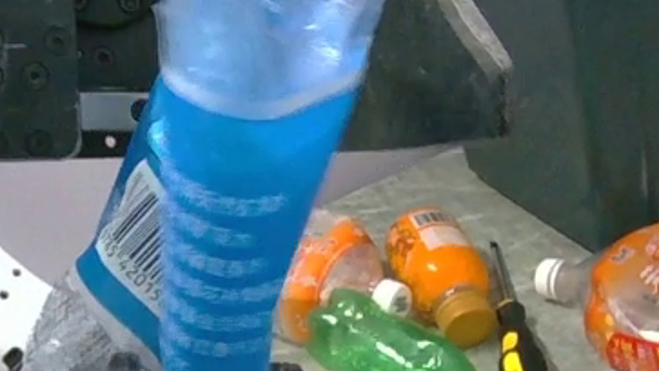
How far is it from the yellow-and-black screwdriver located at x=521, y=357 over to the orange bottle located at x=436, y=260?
10.4 cm.

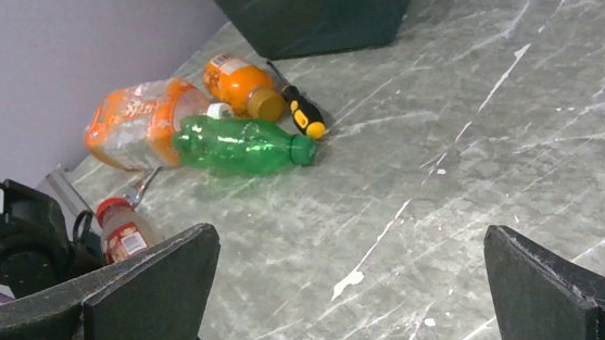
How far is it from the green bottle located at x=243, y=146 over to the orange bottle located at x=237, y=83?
10.0 cm.

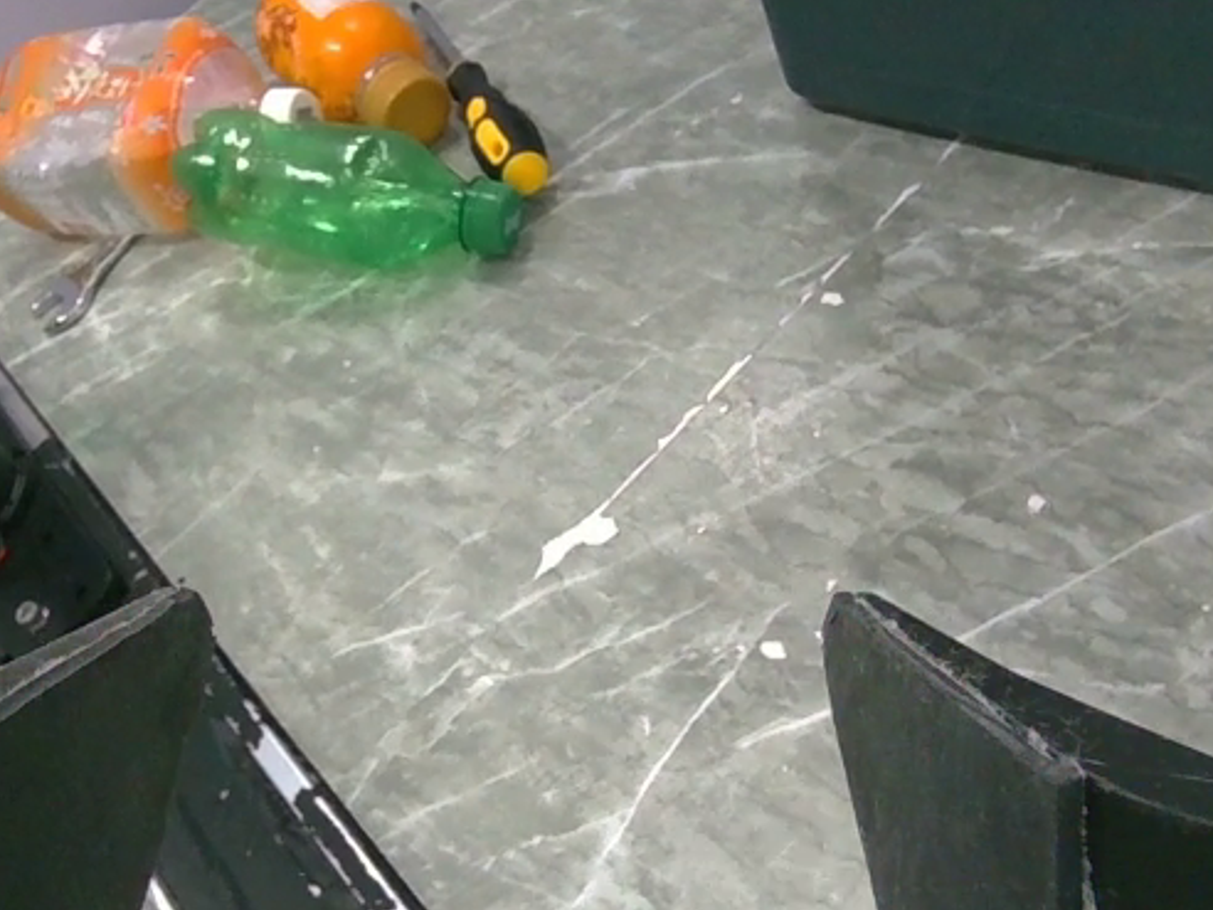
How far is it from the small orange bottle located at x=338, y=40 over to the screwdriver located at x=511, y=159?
12.2 cm.

